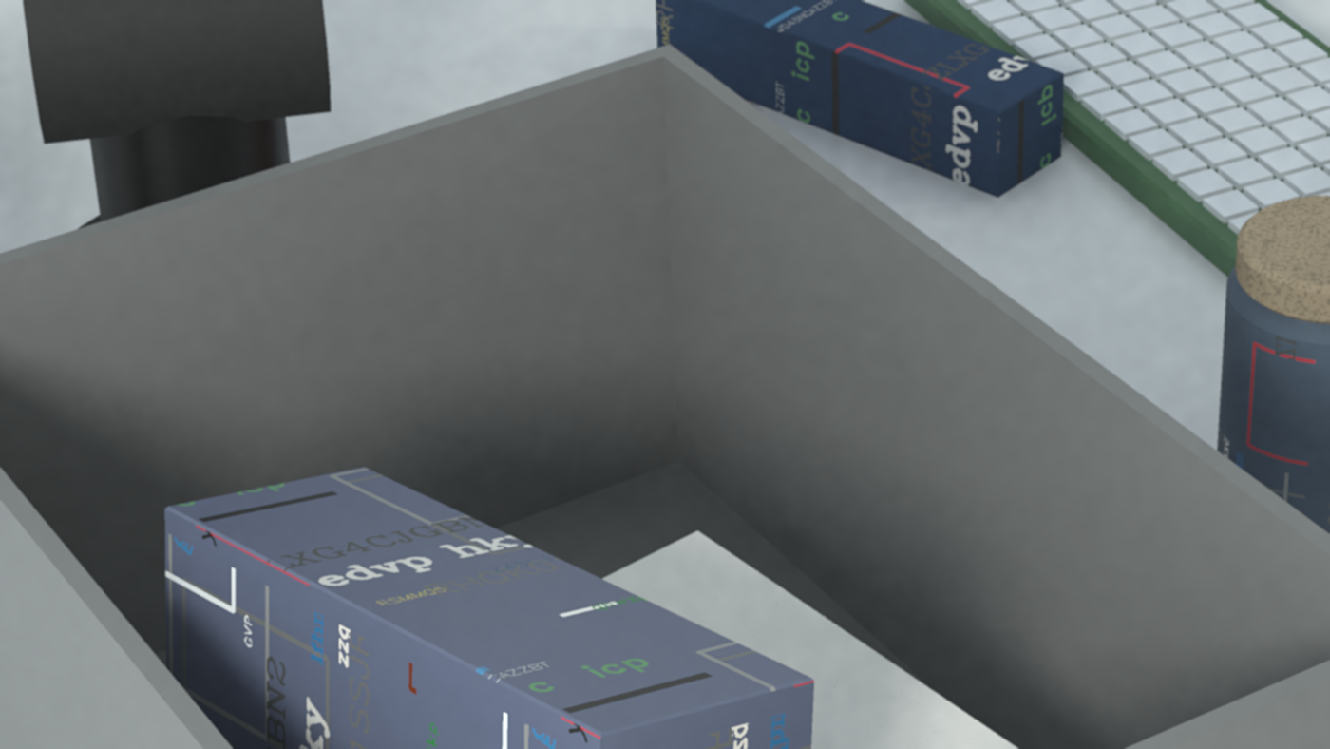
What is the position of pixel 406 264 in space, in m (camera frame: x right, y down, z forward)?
(-0.087, -0.037, 1.245)

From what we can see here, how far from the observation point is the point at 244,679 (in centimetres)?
102.8

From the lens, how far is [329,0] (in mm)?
1680

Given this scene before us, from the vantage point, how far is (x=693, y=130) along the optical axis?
1260mm

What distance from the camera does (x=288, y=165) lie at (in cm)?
120.7

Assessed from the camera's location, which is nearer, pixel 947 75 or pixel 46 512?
pixel 46 512

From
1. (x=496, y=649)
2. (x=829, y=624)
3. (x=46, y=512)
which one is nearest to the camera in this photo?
(x=496, y=649)

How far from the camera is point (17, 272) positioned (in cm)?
116.5

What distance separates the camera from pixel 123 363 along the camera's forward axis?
47.33 inches

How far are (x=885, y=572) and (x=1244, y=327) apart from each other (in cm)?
14.4

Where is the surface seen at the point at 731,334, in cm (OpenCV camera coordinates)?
(2.3, -1.4, 128.2)

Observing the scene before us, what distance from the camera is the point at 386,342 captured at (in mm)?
1256

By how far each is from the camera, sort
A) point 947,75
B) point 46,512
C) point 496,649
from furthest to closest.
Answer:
1. point 947,75
2. point 46,512
3. point 496,649

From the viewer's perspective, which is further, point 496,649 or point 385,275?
point 385,275

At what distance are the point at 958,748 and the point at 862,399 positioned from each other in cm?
18.7

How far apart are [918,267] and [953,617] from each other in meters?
0.124

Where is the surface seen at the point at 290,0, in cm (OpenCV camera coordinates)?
(-13.4, -13.3, 131.8)

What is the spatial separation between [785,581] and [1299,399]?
7.49 inches

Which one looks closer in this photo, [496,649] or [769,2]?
[496,649]

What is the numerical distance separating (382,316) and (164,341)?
0.081 meters

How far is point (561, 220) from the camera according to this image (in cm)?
127.2

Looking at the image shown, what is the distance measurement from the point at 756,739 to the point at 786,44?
66.8 cm

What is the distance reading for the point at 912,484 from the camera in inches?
47.31
